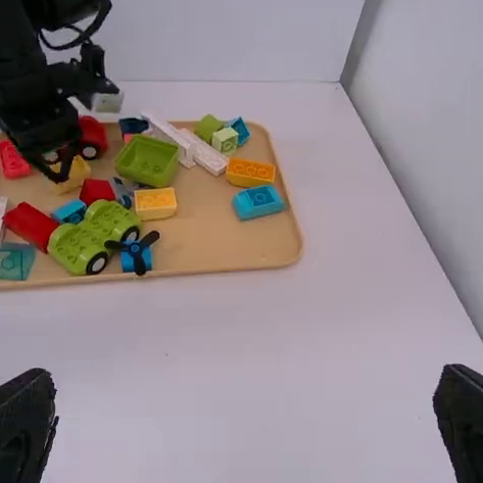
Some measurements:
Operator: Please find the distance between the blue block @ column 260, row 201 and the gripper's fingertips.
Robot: 420 mm
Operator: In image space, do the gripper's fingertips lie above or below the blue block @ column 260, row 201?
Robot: below
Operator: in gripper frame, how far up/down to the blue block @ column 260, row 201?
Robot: down by 102 mm
